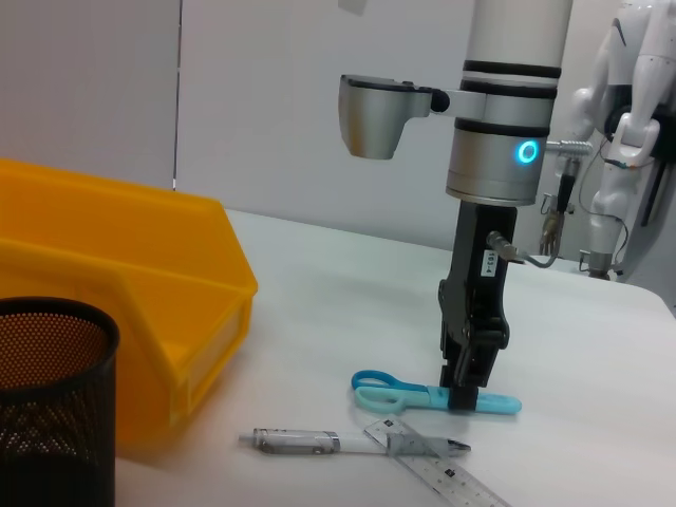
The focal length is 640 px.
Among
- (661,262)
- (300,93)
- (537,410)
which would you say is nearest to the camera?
(537,410)

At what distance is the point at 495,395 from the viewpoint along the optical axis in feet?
1.546

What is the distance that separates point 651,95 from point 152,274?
1.600 meters

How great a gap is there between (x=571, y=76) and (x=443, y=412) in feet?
6.455

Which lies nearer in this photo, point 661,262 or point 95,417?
point 95,417

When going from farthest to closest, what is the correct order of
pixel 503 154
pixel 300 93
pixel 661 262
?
pixel 661 262, pixel 300 93, pixel 503 154

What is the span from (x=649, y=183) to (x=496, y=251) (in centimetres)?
165.1

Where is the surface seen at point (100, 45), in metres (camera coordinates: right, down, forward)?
(-0.262, -0.240, 0.742)

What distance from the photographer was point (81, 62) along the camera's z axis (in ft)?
2.465

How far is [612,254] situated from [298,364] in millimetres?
1503

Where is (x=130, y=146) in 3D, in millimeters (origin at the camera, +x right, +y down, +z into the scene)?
(-243, -133, 785)

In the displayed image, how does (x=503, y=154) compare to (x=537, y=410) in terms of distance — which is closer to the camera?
(x=503, y=154)

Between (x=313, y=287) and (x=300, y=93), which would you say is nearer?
(x=313, y=287)

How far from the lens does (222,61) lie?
0.760 m

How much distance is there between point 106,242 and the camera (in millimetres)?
475

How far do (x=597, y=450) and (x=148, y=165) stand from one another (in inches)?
22.97

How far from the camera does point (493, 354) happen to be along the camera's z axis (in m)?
0.417

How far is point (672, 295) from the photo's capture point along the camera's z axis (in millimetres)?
1939

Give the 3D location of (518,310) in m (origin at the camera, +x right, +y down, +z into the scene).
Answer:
(0.187, 0.054, 0.645)

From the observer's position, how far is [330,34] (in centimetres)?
73.3

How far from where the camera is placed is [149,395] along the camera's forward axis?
0.355 metres

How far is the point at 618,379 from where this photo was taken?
53.9cm

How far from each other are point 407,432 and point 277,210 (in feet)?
1.483
